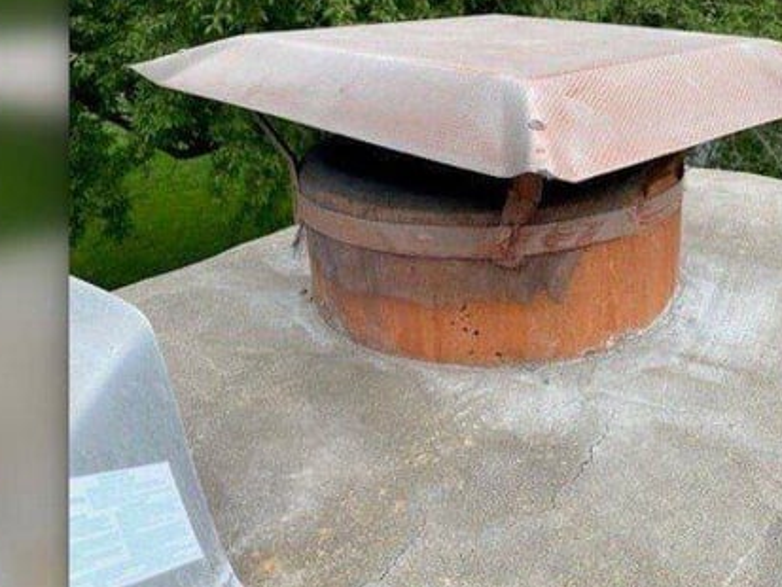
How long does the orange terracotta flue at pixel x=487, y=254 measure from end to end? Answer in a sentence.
Lengthwise, the orange terracotta flue at pixel x=487, y=254 comes in at around 11.1 inches.
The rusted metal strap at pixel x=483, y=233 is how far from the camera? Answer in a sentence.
The camera is separated from the rusted metal strap at pixel x=483, y=233 by 35.1 inches.
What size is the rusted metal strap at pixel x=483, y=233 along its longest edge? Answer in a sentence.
From one end to the other, the rusted metal strap at pixel x=483, y=233 is roughly 11.1 inches.
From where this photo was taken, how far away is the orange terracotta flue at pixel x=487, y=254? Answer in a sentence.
The scene depth at the orange terracotta flue at pixel x=487, y=254 is 35.3 inches.
